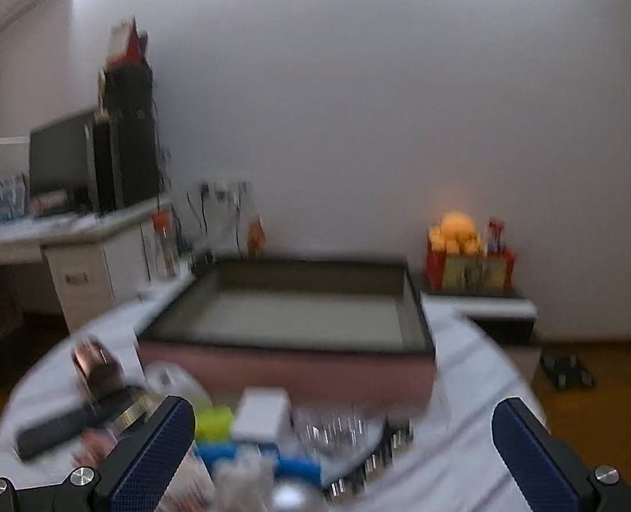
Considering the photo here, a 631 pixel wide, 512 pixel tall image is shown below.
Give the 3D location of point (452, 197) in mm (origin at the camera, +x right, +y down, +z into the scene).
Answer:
(542, -247, 1347)

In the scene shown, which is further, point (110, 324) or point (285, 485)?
point (110, 324)

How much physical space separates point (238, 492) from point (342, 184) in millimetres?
1301

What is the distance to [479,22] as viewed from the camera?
111.0cm

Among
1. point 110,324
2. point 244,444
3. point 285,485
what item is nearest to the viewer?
point 285,485

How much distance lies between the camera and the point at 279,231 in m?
1.47

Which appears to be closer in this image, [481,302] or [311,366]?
[311,366]

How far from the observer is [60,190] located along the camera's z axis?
52.81 inches

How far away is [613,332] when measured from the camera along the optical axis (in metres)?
1.41

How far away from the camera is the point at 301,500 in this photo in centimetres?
17.1

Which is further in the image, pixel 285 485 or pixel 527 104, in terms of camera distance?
pixel 527 104

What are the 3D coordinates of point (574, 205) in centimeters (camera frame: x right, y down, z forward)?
(114.0, -26.4, 127.3)

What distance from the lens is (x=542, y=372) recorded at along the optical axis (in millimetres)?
1312

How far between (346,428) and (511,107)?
142.9 centimetres

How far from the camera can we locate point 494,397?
28.1cm

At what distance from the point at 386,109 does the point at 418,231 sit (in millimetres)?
508

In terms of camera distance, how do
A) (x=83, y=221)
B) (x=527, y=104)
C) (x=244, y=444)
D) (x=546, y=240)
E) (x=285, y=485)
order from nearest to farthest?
(x=285, y=485) → (x=244, y=444) → (x=83, y=221) → (x=527, y=104) → (x=546, y=240)

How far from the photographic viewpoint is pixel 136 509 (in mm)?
62

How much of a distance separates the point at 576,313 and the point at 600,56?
4.230ft

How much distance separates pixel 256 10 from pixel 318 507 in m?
1.57

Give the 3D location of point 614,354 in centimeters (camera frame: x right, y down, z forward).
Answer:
(160.2, 47.7, 135.4)

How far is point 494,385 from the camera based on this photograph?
29.8cm

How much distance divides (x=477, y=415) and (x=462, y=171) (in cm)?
123.8
